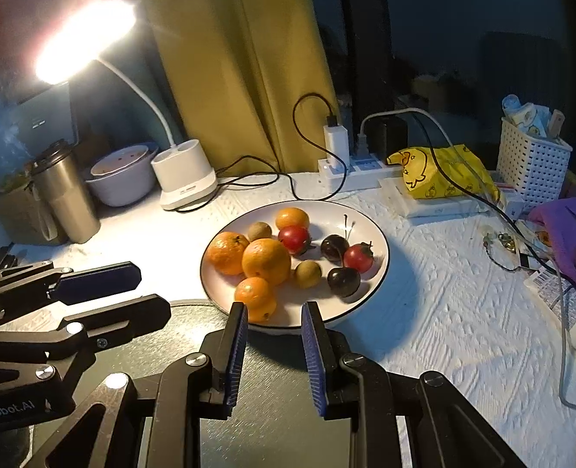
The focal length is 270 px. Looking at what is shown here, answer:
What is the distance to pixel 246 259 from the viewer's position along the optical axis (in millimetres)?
223

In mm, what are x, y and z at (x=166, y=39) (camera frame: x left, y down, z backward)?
(180, -299, -295)

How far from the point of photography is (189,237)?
0.336 m

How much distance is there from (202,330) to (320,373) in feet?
0.561

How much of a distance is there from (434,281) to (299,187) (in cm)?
24.7

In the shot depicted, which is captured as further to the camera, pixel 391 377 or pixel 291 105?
pixel 291 105

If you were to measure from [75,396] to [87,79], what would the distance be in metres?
0.567

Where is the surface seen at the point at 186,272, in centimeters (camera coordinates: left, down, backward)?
(11.4, 4.3, -28.3)

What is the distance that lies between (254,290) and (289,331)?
0.043 metres

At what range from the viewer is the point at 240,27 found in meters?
0.290

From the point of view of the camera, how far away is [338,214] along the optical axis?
29.8 cm

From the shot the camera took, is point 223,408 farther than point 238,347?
No

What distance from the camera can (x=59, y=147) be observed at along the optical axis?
10.96 inches

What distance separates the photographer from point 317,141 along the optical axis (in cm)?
39.9

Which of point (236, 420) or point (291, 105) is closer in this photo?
point (236, 420)

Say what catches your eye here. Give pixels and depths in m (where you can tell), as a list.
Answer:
- yellow duck bag (430, 182): 0.280 m
- steel tumbler (65, 199): 0.304 m
- dark round plate (278, 433): 0.142 m
- white basket (533, 160)
- white plate (379, 238): 0.247 m

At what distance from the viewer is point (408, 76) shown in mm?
384

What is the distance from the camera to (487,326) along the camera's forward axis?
175 mm
